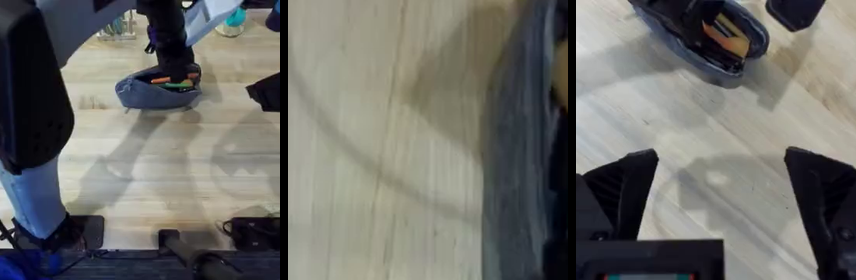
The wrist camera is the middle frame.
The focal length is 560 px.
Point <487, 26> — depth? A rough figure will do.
28 centimeters

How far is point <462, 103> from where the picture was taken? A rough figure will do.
29 centimeters

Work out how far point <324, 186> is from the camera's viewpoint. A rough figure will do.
32 centimeters

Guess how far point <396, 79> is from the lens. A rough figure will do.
30 centimeters

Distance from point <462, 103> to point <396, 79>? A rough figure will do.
4 centimeters

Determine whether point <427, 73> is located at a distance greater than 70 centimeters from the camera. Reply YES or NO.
NO

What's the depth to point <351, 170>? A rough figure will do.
31 centimeters

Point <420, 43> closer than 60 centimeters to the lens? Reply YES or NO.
YES

